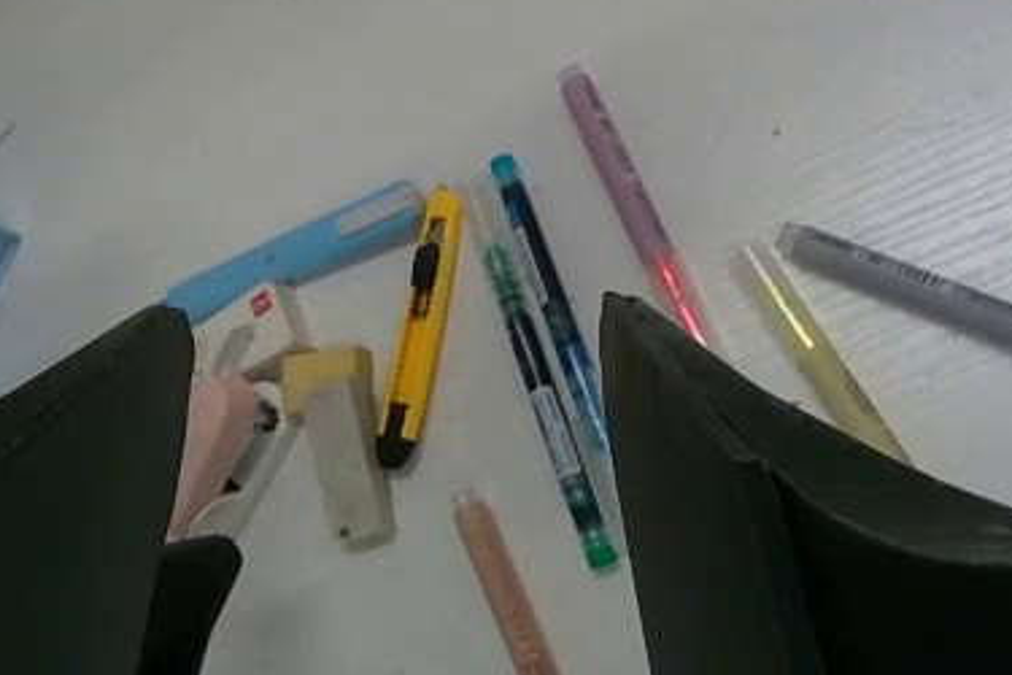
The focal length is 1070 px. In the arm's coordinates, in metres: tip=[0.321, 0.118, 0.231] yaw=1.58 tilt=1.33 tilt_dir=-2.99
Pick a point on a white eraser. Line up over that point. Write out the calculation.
White eraser: pixel (255, 333)
Where the gripper would land: (765, 497)
Error right in the picture ≈ -0.180 m
Error up in the picture ≈ 0.073 m
Picture right, in the arm's axes = (cos(yaw), sin(yaw)) = (cos(1.58), sin(1.58)) = (-0.009, 1.000)
Picture up, in the arm's axes = (-sin(yaw), cos(yaw)) = (-1.000, -0.009)
Move = error right × picture right + error up × picture up = -0.180 × (-0.009, 1.000) + 0.073 × (-1.000, -0.009) = (-0.071, -0.181) m
Target = tip + move = (0.321, 0.118) + (-0.071, -0.181) = (0.250, -0.063) m
Length of the move = √((-0.071)² + (-0.181)²) = 0.194 m
Lined up before the move (within 0.02 m)? 0.194 ≥ 0.02, so no
